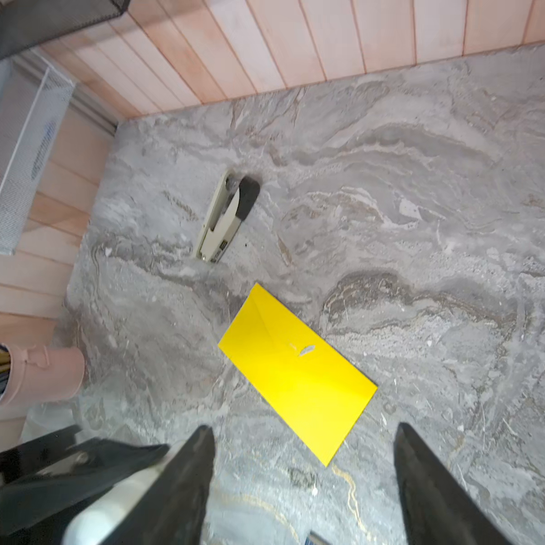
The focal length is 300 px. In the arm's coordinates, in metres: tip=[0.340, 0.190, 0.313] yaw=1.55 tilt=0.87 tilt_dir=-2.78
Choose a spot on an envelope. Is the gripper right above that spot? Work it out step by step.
Envelope: at (297, 373)
Where the gripper would land: (401, 390)
Error right in the image ~ -0.132 m
Error up in the image ~ 0.020 m
Image right, in the arm's axes = (cos(yaw), sin(yaw)) = (cos(1.55), sin(1.55)) = (0.021, 1.000)
Image up, in the arm's axes = (-sin(yaw), cos(yaw)) = (-1.000, 0.021)
Move = error right * image right + error up * image up = -0.132 * (0.021, 1.000) + 0.020 * (-1.000, 0.021) = (-0.023, -0.132) m
Target = tip + move = (0.340, 0.190) + (-0.023, -0.132) = (0.317, 0.058) m
Length of the move = sqrt((-0.023)**2 + (-0.132)**2) = 0.134 m
Lined up (within 0.02 m)? 0.134 >= 0.02, so no
